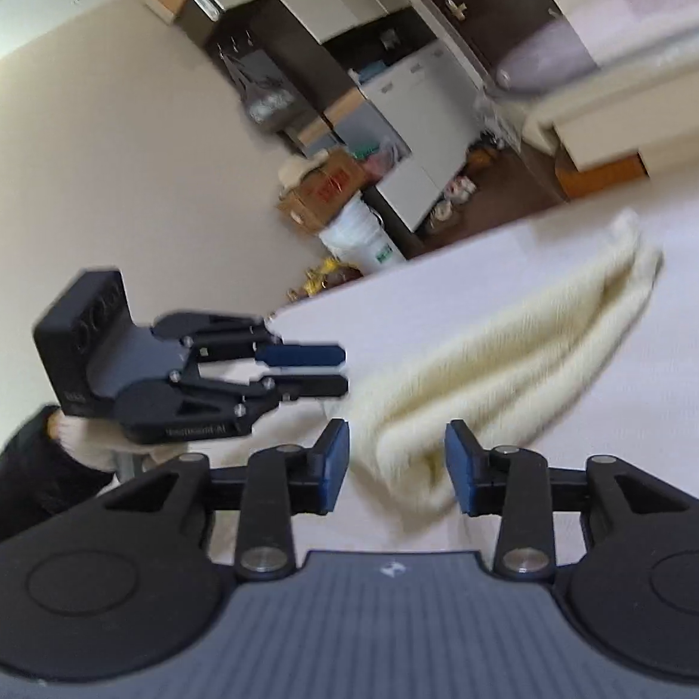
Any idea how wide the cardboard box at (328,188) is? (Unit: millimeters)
about 242 millimeters
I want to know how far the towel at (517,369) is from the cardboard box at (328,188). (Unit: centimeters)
about 204.8 centimeters
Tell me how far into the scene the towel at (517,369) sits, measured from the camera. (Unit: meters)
about 0.189 meters
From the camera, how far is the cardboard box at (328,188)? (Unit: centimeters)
about 207.8 centimeters
